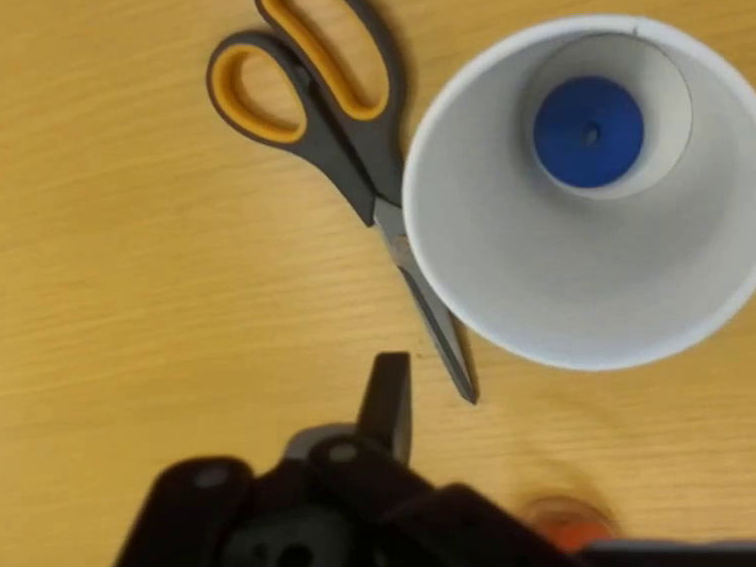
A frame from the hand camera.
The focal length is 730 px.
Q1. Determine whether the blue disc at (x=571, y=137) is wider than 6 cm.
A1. No.

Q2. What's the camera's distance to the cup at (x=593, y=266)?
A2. It's 22.4 cm away.

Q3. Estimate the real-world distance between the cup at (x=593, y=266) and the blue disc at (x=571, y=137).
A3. ~6.5 cm

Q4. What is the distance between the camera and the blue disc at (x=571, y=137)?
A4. About 26.8 cm from the camera.

